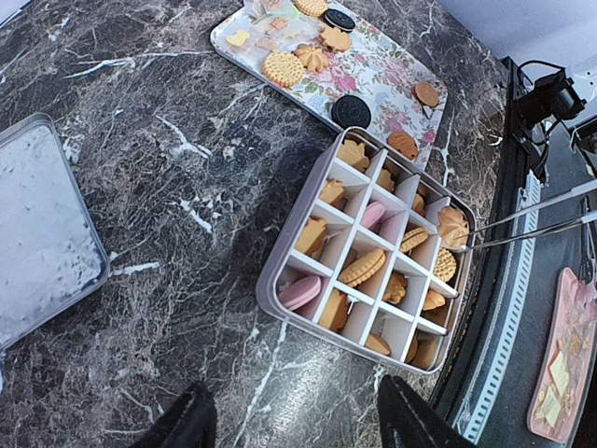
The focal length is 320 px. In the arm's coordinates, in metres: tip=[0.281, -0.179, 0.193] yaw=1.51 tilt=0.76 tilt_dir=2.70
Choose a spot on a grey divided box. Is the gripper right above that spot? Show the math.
Grey divided box: pixel (401, 322)
Where the gripper would land: (226, 344)
Offset right in the image: about 0.152 m
Offset up in the image: about 0.014 m
Image right, in the arm's axes = (cos(yaw), sin(yaw)) = (cos(1.51), sin(1.51)) = (0.061, 0.998)
Image up, in the arm's axes = (-sin(yaw), cos(yaw)) = (-0.998, 0.061)
Move = offset right * image right + offset up * image up = 0.152 * (0.061, 0.998) + 0.014 * (-0.998, 0.061) = (-0.005, 0.153) m
Target = tip + move = (0.281, -0.179) + (-0.005, 0.153) = (0.276, -0.026) m
Distance to move = sqrt((-0.005)^2 + 0.153^2) = 0.153 m
Lined up (within 0.02 m)? 0.153 >= 0.02, so no
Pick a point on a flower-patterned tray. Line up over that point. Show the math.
Flower-patterned tray: pixel (378, 72)
Where the gripper would land: (226, 344)
Offset right in the image: about 0.182 m
Offset up in the image: about 0.332 m
Image right, in the arm's axes = (cos(yaw), sin(yaw)) = (cos(1.51), sin(1.51)) = (0.061, 0.998)
Image up, in the arm's axes = (-sin(yaw), cos(yaw)) = (-0.998, 0.061)
Move = offset right * image right + offset up * image up = 0.182 * (0.061, 0.998) + 0.332 * (-0.998, 0.061) = (-0.320, 0.202) m
Target = tip + move = (0.281, -0.179) + (-0.320, 0.202) = (-0.039, 0.023) m
Distance to move = sqrt((-0.320)^2 + 0.202^2) = 0.378 m
Lined up before moving (within 0.02 m)? 0.378 >= 0.02, so no
